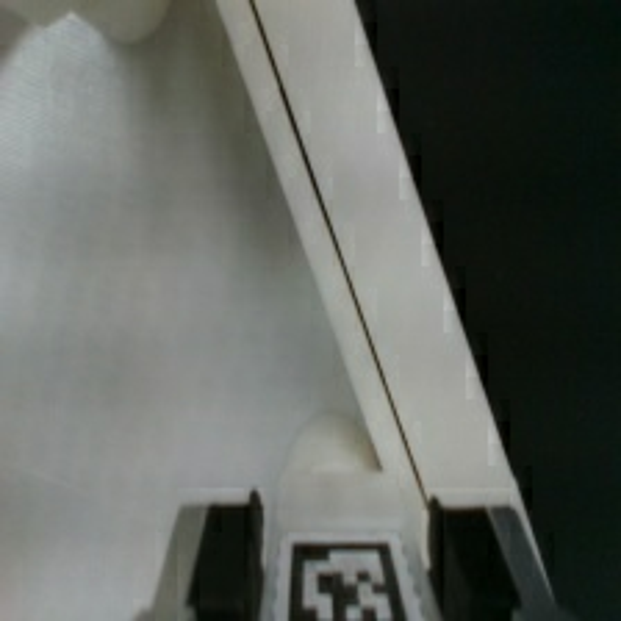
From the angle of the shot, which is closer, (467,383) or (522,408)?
(467,383)

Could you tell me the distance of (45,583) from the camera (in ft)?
0.481

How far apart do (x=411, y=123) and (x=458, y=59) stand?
17 mm

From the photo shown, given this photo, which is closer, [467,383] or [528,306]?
[467,383]

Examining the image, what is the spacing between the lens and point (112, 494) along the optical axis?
0.470 feet

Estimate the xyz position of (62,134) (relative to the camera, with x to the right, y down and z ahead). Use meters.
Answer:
(-0.077, -0.030, 0.135)

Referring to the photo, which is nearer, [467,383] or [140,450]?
[467,383]

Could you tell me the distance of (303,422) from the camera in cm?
14.0

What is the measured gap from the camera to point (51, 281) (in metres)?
0.138

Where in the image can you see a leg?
(345, 578)

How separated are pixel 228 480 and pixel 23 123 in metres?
0.089

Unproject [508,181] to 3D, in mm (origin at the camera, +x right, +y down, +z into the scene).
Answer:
(59, -21, 134)

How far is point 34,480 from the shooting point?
0.471 ft

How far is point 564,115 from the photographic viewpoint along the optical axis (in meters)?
0.133

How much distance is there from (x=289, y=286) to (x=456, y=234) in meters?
0.052

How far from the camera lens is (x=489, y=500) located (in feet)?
0.378

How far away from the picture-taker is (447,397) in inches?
4.42

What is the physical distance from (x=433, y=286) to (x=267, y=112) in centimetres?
4.8
